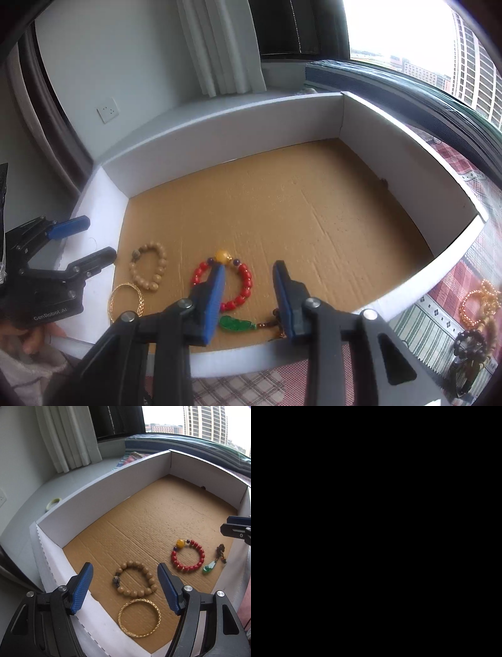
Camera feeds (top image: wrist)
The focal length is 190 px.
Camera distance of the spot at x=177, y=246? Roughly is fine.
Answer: ~246 millimeters
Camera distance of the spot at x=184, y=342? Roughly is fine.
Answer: ~60 millimeters
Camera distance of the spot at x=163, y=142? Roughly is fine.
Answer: ~270 millimeters
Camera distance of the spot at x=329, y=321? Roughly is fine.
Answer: ~66 millimeters
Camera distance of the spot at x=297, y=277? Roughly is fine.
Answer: ~191 millimeters
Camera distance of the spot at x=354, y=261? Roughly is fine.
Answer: ~186 millimeters
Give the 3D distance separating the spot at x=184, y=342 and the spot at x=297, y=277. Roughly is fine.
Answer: ~153 millimeters
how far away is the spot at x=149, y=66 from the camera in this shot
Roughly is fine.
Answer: ~586 millimeters
